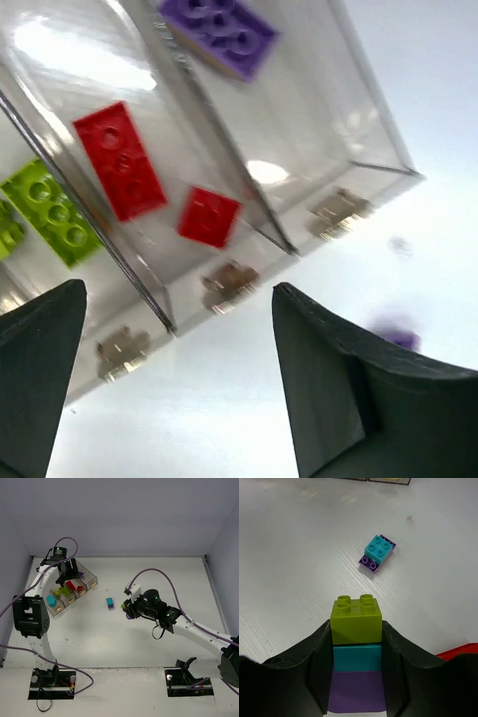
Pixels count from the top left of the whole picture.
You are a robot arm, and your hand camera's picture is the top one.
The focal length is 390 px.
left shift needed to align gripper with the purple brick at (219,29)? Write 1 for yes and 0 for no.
0
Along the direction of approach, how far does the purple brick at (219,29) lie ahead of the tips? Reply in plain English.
Around 5.2 inches forward.
